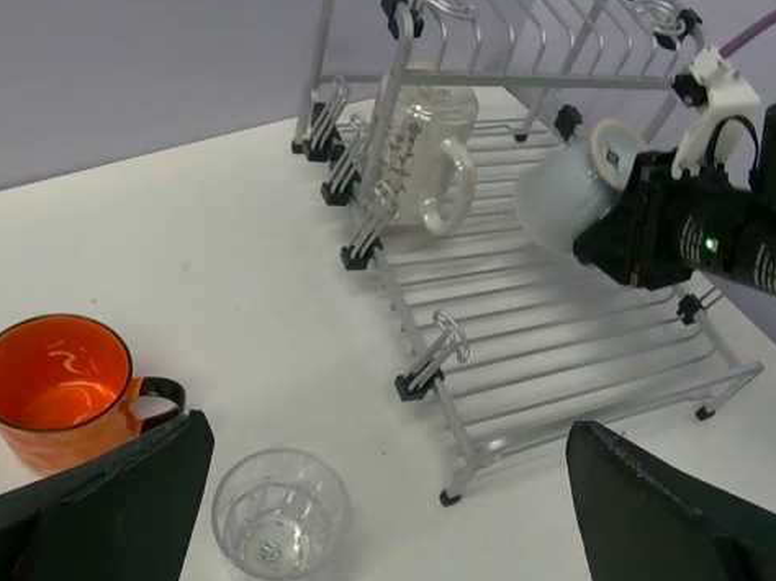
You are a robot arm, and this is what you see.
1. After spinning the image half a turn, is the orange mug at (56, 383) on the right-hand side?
yes
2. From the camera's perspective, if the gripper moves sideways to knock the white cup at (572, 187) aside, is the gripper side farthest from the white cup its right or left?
left
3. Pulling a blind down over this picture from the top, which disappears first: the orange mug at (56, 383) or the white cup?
the white cup
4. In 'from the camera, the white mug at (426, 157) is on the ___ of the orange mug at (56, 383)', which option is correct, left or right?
right
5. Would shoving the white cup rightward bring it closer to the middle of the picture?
no
